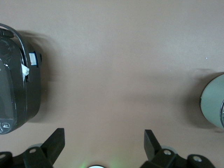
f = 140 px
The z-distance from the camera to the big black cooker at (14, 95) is 17.2 inches.
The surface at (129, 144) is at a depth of 26.4 inches.
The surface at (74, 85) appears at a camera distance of 24.3 inches.
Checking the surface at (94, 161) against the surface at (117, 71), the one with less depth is the surface at (117, 71).
